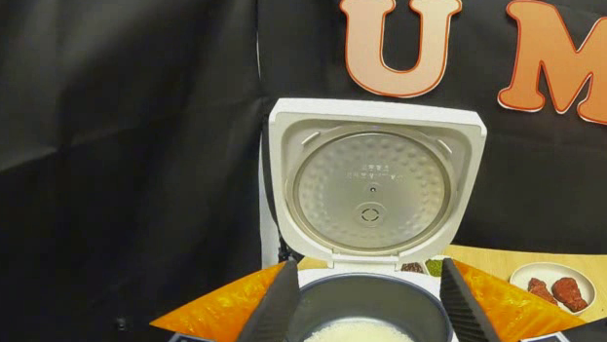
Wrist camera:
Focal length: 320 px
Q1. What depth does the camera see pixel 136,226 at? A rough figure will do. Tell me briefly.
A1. Close to 67 cm.

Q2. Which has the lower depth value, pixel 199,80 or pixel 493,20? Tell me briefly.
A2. Should be pixel 493,20.

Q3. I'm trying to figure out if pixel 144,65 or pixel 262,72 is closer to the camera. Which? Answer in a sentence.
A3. Pixel 144,65 is closer.

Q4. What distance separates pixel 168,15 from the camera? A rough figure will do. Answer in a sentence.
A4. Pixel 168,15 sits about 61 cm away.

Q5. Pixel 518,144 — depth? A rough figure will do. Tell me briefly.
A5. Close to 62 cm.

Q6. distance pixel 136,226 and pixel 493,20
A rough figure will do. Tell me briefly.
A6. About 102 cm apart.

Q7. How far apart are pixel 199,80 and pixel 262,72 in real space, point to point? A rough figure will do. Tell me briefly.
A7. About 29 cm.

